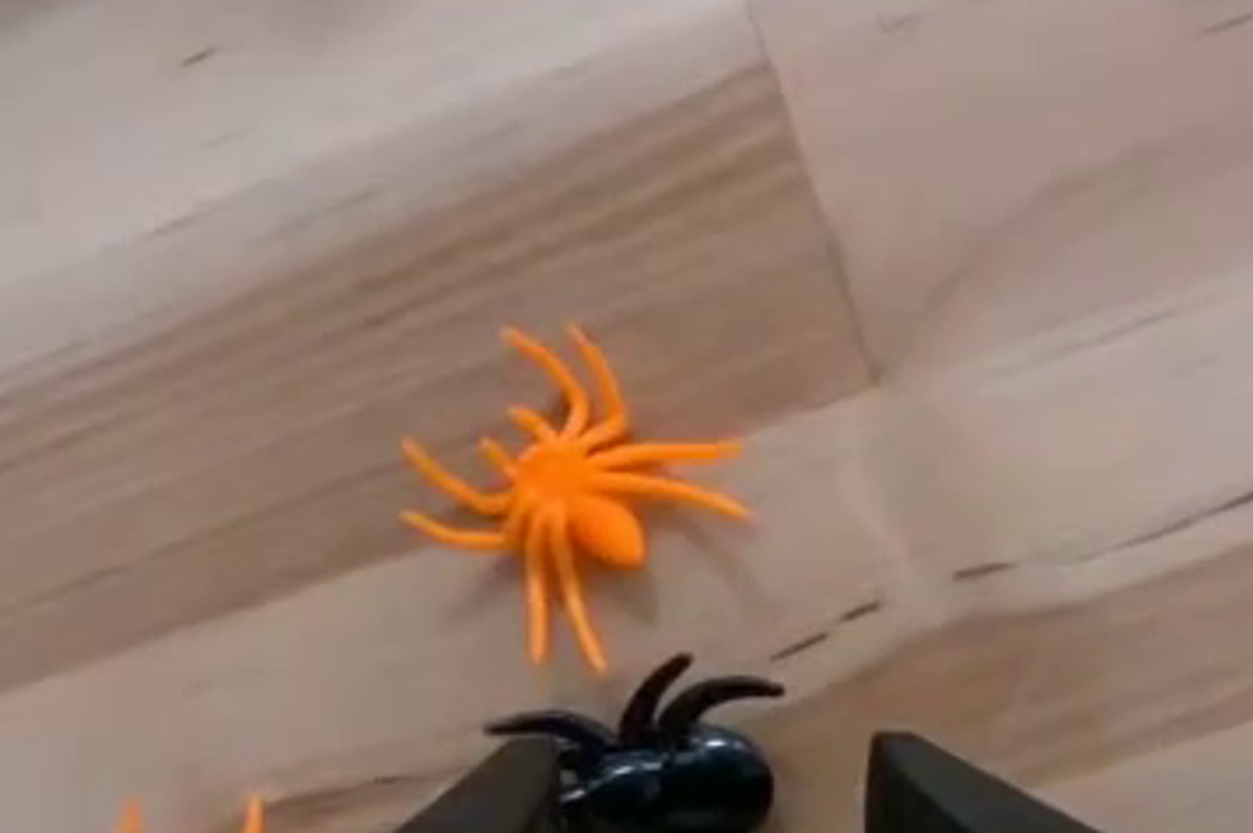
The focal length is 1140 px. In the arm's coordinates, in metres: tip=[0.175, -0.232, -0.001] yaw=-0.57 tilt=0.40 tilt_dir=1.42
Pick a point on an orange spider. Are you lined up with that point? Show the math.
Orange spider: pixel (575, 477)
Spot straight below the gripper: (738, 766)
Error right in the picture ≈ -0.017 m
Error up in the picture ≈ 0.030 m
Picture right, in the arm's axes = (cos(yaw), sin(yaw)) = (cos(-0.57), sin(-0.57)) = (0.842, -0.540)
Picture up, in the arm's axes = (-sin(yaw), cos(yaw)) = (0.540, 0.842)
Move = error right × picture right + error up × picture up = -0.017 × (0.842, -0.540) + 0.030 × (0.540, 0.842) = (0.002, 0.034) m
Target = tip + move = (0.175, -0.232) + (0.002, 0.034) = (0.177, -0.198) m
Length of the move = √(0.002² + 0.034²) = 0.034 m
Lined up (within 0.02 m)? 0.034 ≥ 0.02, so no
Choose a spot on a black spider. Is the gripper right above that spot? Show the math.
Black spider: pixel (666, 778)
Spot straight below the gripper: (738, 766)
Error right in the picture ≈ -0.008 m
Error up in the picture ≈ -0.001 m
Picture right, in the arm's axes = (cos(yaw), sin(yaw)) = (cos(-0.57), sin(-0.57)) = (0.842, -0.540)
Picture up, in the arm's axes = (-sin(yaw), cos(yaw)) = (0.540, 0.842)
Move = error right × picture right + error up × picture up = -0.008 × (0.842, -0.540) + (-0.001) × (0.540, 0.842) = (-0.007, 0.003) m
Target = tip + move = (0.175, -0.232) + (-0.007, 0.003) = (0.168, -0.229) m
Length of the move = √((-0.007)² + 0.003²) = 0.008 m
Lined up (within 0.02 m)? 0.008 < 0.02, so yes
